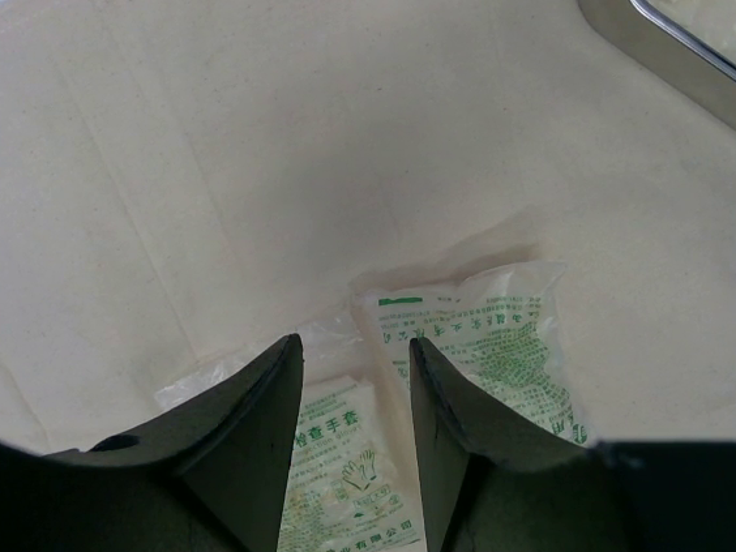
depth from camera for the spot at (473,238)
23.3 cm
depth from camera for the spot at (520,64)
21.9 cm
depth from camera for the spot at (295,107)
21.7 cm
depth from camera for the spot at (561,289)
24.1 cm
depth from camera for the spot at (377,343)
22.5 cm
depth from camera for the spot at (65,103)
21.0 cm
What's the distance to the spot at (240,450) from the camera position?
8.3 cm
